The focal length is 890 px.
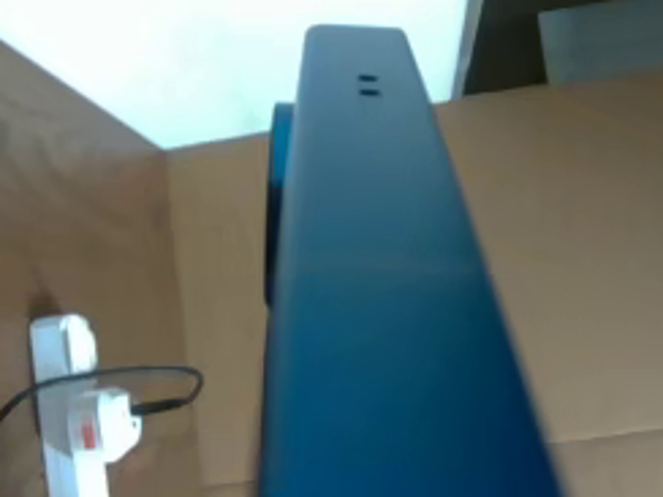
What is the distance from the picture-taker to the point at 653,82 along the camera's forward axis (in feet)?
3.224

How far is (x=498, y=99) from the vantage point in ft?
3.317

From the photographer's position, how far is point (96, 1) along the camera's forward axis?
1.995ft

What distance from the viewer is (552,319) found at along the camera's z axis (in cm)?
98.4

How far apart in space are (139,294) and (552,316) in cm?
45.0

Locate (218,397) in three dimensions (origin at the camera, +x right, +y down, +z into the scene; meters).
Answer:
(-0.132, 0.175, 1.035)

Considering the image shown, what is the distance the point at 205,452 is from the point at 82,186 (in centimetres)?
39.0

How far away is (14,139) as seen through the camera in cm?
65.9

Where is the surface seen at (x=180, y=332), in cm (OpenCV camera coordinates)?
(-17.9, 10.0, 104.8)

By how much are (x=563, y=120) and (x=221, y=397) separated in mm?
506

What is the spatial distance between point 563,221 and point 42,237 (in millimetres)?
574

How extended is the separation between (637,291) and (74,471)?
24.99 inches

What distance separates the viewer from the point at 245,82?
2.776ft

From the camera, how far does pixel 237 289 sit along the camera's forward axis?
1051 millimetres

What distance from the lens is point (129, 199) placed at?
91.7 centimetres

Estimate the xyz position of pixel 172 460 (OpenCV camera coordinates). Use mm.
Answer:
(-166, 221, 923)

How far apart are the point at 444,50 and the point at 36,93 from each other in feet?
1.192

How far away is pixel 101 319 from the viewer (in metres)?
0.789
